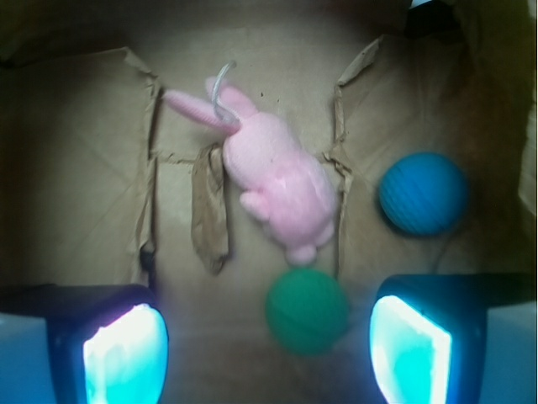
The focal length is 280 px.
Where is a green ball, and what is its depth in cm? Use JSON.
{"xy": [308, 309], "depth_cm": 12.0}
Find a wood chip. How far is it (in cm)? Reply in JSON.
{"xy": [208, 211], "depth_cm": 13.4}
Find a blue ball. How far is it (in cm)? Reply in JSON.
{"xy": [423, 194], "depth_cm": 12.0}
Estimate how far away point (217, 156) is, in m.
0.132
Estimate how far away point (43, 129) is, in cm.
14.9
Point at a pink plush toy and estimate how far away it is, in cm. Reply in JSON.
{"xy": [277, 185], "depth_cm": 11.9}
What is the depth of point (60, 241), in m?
0.149
